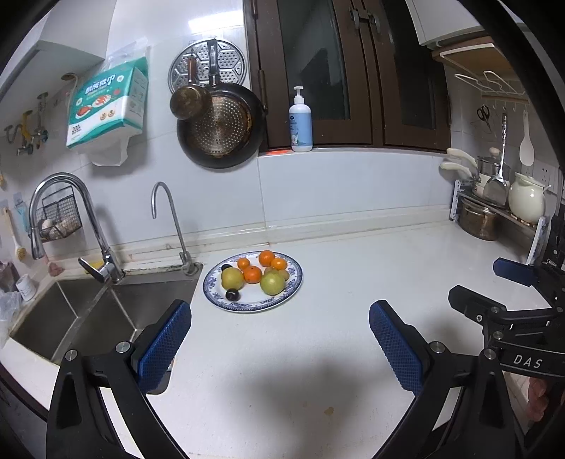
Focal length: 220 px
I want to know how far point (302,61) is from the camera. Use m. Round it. 0.48 m
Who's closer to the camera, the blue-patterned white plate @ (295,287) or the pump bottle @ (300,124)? the blue-patterned white plate
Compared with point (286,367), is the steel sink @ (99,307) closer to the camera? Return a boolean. false
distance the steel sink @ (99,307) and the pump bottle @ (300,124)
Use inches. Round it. 29 in
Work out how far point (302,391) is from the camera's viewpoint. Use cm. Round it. 23 cm
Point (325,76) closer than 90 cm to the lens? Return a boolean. true
